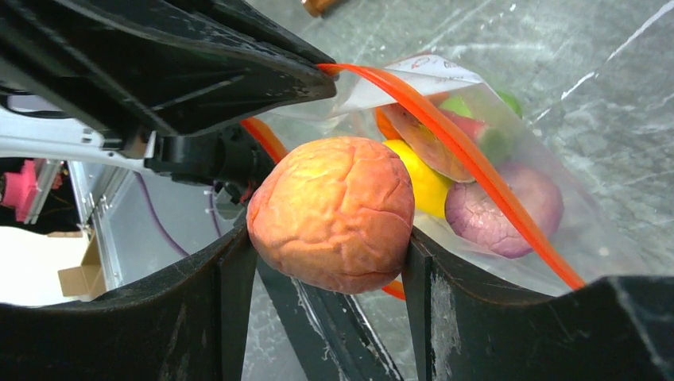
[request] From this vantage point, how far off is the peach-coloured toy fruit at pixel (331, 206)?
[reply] approx. 4.5 inches
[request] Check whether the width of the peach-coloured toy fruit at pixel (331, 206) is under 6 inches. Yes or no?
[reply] yes
